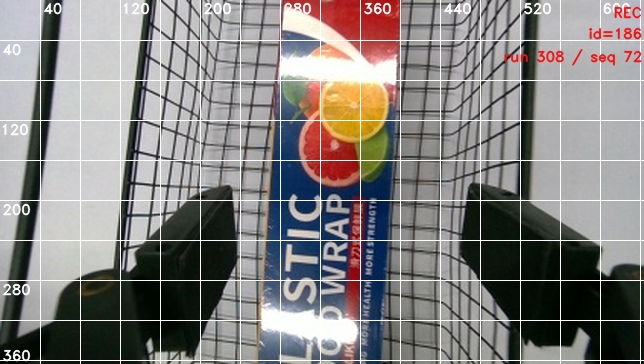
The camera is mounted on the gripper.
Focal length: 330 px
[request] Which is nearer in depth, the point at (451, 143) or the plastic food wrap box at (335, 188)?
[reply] the plastic food wrap box at (335, 188)
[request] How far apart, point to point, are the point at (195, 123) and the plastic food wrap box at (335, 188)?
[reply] 0.123 meters
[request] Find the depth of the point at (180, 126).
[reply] 0.214 meters
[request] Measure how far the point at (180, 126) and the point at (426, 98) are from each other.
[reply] 0.154 meters
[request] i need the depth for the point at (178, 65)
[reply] 0.217 meters
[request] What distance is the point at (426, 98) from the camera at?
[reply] 0.190 meters
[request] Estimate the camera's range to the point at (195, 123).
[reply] 0.213 meters
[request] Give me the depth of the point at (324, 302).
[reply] 0.134 meters
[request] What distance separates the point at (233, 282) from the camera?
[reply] 0.203 meters
